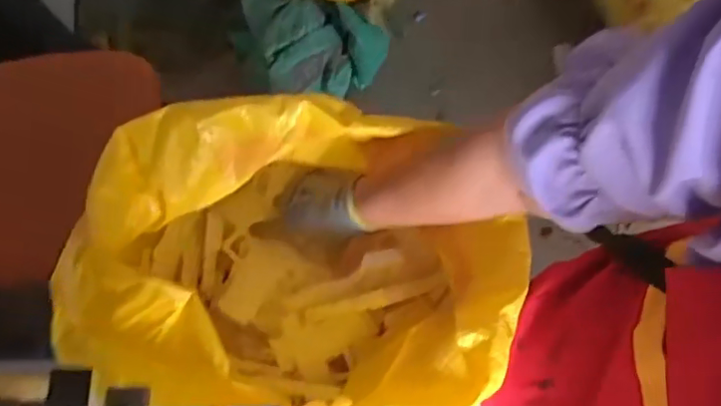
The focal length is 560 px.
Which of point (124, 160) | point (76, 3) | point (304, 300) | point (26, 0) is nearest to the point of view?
point (124, 160)

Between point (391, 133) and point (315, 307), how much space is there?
0.810ft

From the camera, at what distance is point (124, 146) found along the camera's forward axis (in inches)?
19.81

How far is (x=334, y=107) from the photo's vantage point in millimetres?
511

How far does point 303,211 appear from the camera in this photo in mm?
596

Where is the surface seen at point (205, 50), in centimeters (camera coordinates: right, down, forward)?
(-38.3, -38.4, 153.3)

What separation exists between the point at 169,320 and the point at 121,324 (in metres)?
0.036

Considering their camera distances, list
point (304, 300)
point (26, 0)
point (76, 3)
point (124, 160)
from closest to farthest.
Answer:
point (124, 160) → point (304, 300) → point (26, 0) → point (76, 3)

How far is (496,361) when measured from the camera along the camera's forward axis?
1.340 feet

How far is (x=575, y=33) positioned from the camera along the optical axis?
1.416 meters

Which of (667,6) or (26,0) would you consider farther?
(26,0)

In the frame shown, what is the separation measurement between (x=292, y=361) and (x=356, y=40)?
784mm

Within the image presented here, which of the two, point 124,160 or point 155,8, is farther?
point 155,8

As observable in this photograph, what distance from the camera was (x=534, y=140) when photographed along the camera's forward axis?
33.3cm

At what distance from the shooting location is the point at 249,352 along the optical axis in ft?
2.454

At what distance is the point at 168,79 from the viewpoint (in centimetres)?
152.4

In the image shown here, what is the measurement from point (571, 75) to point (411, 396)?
10.39 inches

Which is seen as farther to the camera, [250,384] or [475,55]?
[475,55]

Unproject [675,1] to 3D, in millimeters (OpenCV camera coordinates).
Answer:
(598, -380, 1022)

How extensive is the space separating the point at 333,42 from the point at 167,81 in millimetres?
520

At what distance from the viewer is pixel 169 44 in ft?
4.858

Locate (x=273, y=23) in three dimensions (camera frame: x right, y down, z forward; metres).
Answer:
(-0.169, -0.363, 1.214)

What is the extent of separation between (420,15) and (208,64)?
0.578m
